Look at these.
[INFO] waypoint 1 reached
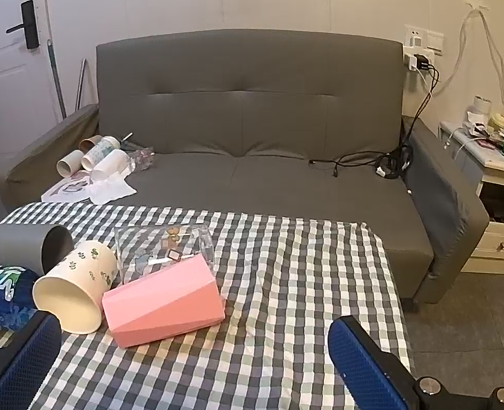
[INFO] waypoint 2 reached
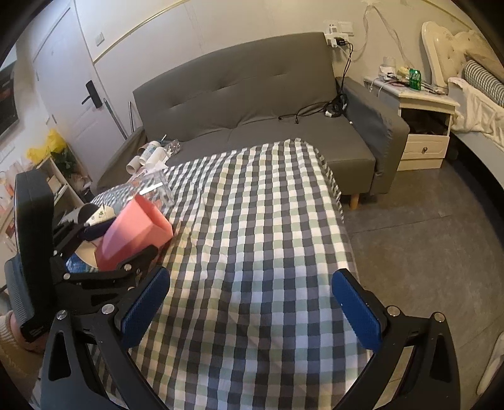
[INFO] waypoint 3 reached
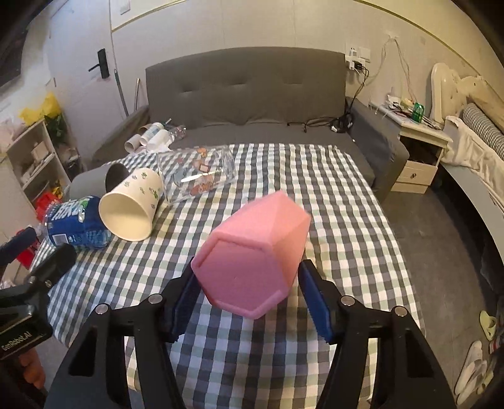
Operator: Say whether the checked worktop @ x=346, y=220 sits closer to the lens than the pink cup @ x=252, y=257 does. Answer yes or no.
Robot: no
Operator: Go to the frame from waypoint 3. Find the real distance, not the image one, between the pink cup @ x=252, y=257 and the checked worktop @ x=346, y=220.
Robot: 17.2 cm
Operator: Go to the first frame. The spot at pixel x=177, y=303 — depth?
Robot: 24.8 cm
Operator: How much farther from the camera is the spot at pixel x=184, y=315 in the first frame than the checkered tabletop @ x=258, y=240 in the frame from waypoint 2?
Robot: 5.5 cm
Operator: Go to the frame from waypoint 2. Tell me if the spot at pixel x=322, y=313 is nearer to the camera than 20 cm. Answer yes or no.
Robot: yes
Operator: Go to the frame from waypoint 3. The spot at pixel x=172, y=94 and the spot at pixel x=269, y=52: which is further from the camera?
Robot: the spot at pixel x=172, y=94
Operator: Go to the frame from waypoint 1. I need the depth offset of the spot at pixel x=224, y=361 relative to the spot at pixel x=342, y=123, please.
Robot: -80.8 cm
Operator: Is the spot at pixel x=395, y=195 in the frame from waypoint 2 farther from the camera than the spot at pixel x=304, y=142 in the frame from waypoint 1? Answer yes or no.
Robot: no
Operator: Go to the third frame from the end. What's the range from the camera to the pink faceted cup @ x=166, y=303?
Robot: 24.6 cm
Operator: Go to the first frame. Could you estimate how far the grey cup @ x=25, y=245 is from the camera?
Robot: 27.6 cm
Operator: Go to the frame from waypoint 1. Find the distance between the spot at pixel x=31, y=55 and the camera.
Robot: 118.7 cm
